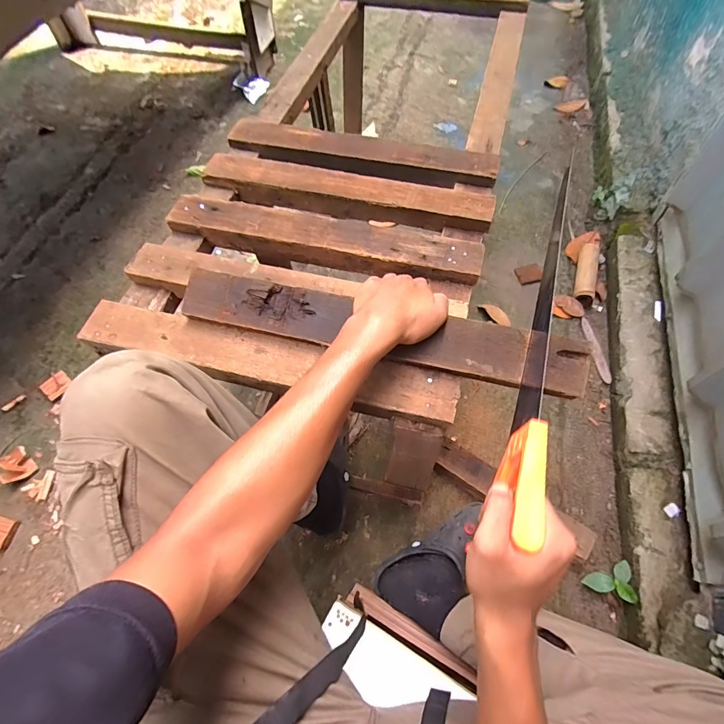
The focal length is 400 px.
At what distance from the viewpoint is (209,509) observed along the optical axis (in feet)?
0.91

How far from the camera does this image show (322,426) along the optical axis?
1.077ft

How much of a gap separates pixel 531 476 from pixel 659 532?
1.966ft

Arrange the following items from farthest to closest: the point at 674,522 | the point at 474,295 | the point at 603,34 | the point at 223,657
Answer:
the point at 603,34
the point at 474,295
the point at 674,522
the point at 223,657

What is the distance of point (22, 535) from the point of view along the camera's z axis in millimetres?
815

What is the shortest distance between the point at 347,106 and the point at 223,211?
0.86m

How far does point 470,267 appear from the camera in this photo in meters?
0.53

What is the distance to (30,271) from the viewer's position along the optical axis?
3.798 ft

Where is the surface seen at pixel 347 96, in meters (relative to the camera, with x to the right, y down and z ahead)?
(-0.040, -0.787, 1.221)

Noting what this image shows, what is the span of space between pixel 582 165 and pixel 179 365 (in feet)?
4.78

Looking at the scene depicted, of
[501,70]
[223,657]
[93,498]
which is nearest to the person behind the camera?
[93,498]

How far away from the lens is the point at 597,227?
114.5 cm

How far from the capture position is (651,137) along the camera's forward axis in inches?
44.66

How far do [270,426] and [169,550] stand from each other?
108 mm

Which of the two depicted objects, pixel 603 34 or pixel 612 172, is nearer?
pixel 612 172

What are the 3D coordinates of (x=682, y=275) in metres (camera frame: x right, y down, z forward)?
(0.665, -0.179, 0.814)

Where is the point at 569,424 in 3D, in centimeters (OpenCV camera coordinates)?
(46.1, 14.0, 86.8)

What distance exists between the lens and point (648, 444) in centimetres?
76.7

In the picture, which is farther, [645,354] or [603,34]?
[603,34]

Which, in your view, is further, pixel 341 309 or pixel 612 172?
pixel 612 172

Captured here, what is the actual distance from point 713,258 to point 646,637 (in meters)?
0.68

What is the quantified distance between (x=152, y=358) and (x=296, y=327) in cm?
15.5

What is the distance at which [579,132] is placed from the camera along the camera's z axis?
1.39 metres
